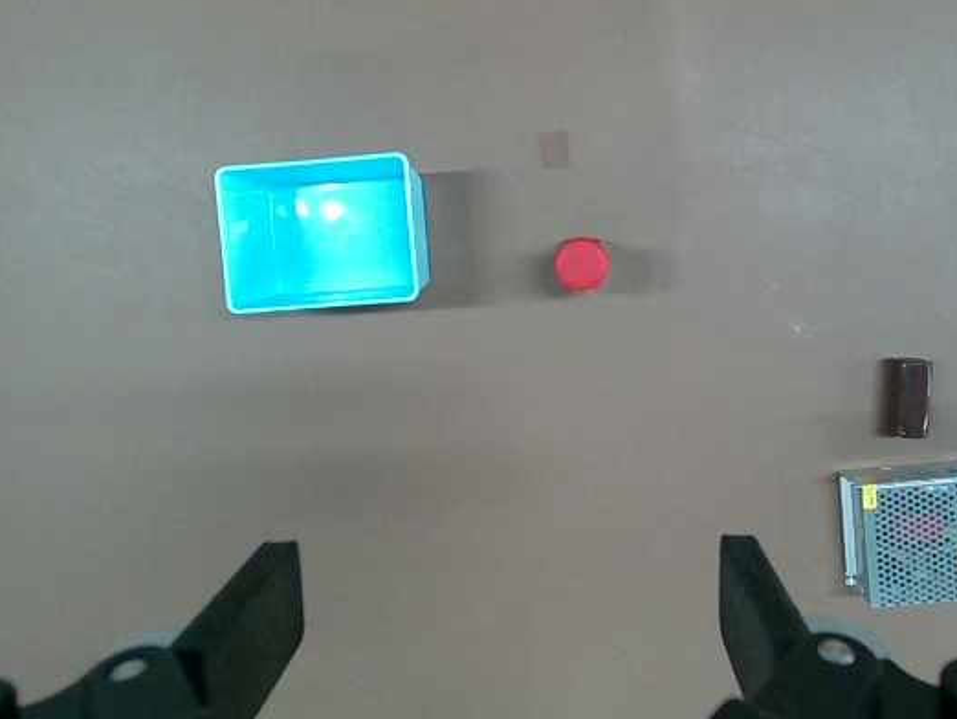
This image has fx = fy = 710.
Lining my fingers up with the red cap takes a sideways move of 2.5 centimeters to the right.
For the fingertips to be even with the red cap, the arm must advance 35.0 centimeters.
